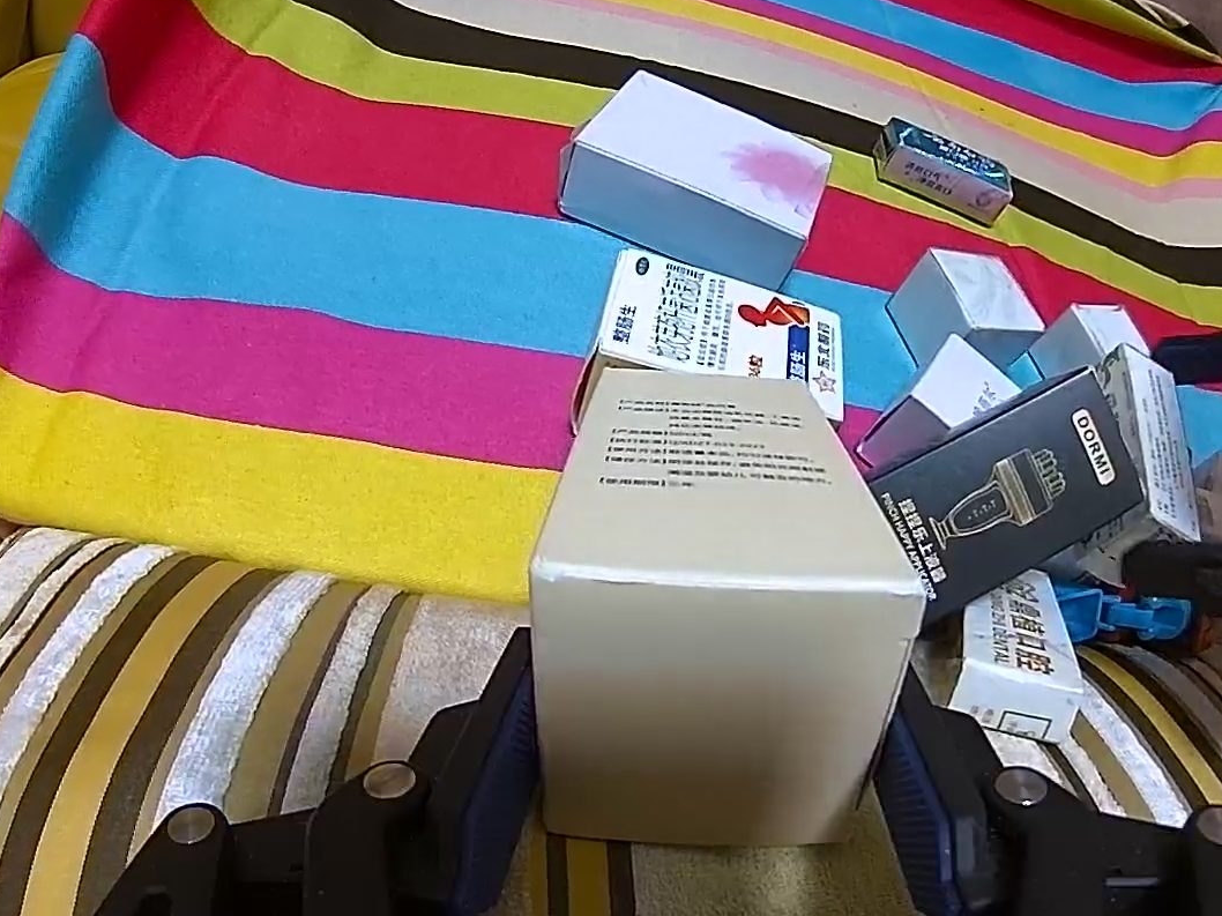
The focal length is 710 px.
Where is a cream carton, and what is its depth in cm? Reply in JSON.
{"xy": [727, 618], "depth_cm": 8.4}
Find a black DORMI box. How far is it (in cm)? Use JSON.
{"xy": [1015, 491], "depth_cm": 15.8}
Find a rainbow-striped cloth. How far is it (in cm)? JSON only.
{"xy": [311, 237], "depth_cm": 20.9}
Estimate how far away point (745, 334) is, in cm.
18.7
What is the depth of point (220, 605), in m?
0.120
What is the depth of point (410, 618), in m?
0.137
